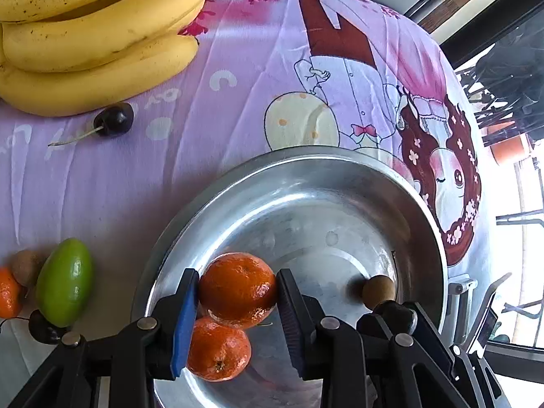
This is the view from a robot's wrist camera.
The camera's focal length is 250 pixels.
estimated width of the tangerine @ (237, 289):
1.4 inches
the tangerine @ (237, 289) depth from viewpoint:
4.1 inches
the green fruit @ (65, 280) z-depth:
4.5 inches
